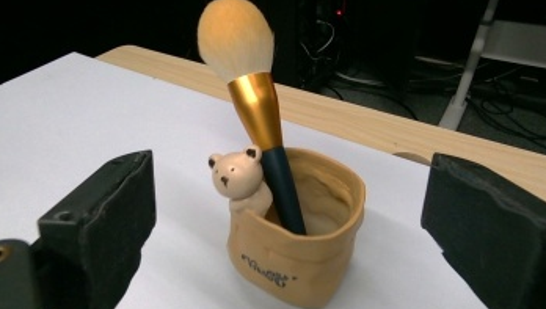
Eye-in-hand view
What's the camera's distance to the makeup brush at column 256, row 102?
19.9 cm

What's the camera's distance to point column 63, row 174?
32.6 cm

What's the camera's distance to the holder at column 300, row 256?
18.1 cm

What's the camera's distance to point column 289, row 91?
46.1 cm

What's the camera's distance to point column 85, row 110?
41.2 cm

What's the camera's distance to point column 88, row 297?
6.5 cm

